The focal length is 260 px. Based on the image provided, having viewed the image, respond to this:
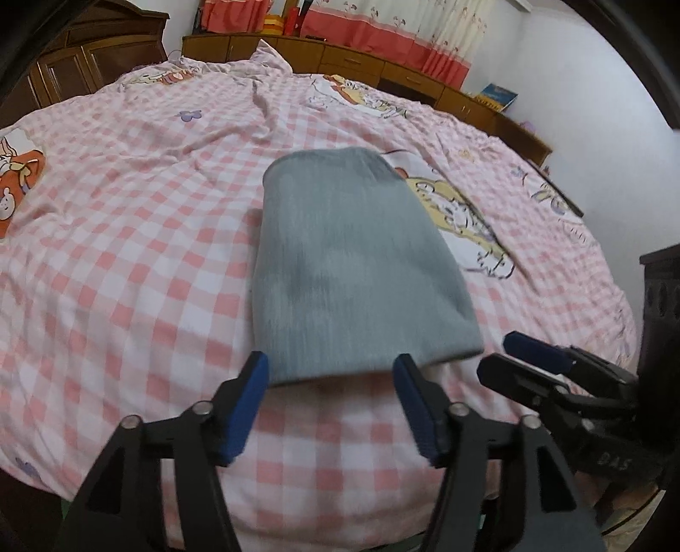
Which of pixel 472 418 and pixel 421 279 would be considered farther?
pixel 421 279

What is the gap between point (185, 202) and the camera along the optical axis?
235 mm

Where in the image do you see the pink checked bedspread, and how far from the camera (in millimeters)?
(127, 237), 167 millimeters

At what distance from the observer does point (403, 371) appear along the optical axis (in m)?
0.10

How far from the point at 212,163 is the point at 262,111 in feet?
0.63

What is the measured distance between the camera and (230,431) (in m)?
0.07

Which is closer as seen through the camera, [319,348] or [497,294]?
[319,348]

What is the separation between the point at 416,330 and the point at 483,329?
0.329ft

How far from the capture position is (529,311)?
271mm

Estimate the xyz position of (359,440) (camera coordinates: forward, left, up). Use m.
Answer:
(0.145, -0.019, -0.095)

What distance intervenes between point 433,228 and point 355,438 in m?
0.18

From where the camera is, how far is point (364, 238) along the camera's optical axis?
0.616 ft

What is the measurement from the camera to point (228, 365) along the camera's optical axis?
146 mm

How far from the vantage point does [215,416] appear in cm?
7.1

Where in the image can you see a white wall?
(595, 106)

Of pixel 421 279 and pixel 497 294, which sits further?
pixel 497 294

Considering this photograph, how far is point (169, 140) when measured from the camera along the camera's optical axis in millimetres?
292

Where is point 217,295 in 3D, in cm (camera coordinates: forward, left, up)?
(16.7, 7.6, -0.4)

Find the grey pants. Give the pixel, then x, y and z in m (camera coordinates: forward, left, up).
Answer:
[340,263], at (0.168, -0.007, 0.017)

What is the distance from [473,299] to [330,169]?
0.18 m
